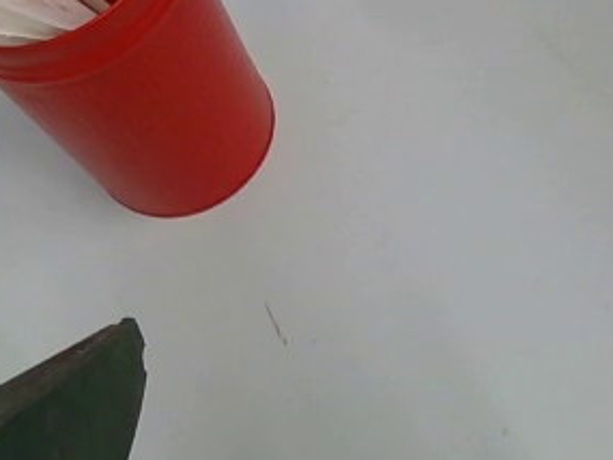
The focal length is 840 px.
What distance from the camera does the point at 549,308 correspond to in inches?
15.32

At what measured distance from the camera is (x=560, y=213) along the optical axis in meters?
0.407

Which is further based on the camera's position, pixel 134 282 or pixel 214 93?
pixel 134 282

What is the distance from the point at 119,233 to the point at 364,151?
139 mm

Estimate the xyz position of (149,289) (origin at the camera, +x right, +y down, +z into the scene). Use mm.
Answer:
(-81, 31, 447)

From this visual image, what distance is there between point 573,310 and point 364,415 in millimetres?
110

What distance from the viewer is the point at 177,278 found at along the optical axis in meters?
0.445

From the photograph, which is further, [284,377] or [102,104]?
[284,377]

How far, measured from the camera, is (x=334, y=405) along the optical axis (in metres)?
0.397

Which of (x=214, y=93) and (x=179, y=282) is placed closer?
(x=214, y=93)

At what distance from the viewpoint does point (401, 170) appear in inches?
17.24

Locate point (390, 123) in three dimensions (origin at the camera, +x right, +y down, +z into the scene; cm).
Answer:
(4.6, -5.7, 45.1)

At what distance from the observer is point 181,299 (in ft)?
1.442

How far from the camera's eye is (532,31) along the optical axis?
17.82 inches

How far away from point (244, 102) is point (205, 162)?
0.036 m

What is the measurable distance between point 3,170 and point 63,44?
0.645 ft

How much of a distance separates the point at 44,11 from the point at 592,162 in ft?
0.864

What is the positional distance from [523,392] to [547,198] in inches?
3.89

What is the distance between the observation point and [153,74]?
1.168ft

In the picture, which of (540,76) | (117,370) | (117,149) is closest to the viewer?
(117,370)

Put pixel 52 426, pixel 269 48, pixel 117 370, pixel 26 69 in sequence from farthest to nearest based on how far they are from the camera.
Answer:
pixel 269 48 > pixel 26 69 > pixel 117 370 > pixel 52 426

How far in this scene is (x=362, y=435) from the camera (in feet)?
1.273

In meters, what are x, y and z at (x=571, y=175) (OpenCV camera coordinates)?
(0.133, -0.028, 0.413)
